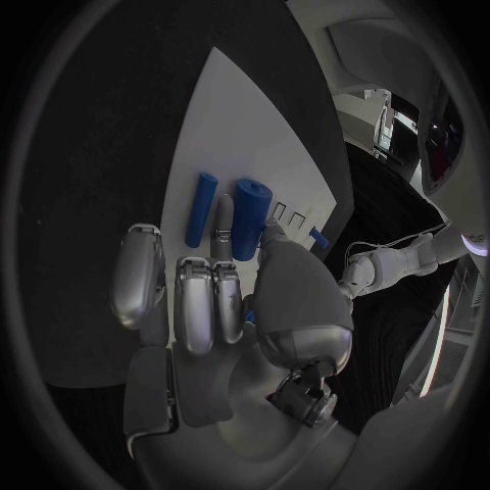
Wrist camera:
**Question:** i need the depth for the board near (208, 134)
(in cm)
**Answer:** approximately 8.7 cm

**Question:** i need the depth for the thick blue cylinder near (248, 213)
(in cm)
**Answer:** approximately 11.5 cm

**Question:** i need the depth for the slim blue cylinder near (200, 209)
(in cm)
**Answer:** approximately 10.1 cm

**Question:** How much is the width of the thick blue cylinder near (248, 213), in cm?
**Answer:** approximately 2.8 cm

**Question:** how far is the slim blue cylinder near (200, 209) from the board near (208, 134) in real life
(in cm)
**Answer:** approximately 4.6 cm

